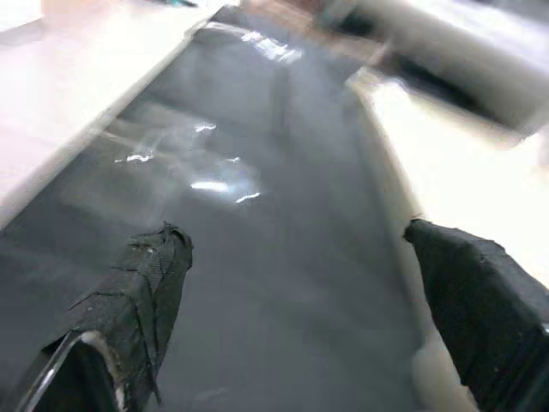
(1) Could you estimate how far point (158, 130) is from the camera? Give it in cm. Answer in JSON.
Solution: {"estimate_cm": 28.9}
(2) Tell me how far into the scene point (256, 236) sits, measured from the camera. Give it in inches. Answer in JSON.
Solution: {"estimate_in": 9.8}
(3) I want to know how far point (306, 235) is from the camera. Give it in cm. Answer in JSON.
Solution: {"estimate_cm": 27.6}
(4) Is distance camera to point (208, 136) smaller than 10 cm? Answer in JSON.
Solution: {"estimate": false}
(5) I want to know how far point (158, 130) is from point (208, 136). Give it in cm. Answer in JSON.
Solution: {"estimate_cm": 4.7}
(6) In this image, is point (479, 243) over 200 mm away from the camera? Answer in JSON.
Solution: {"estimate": false}
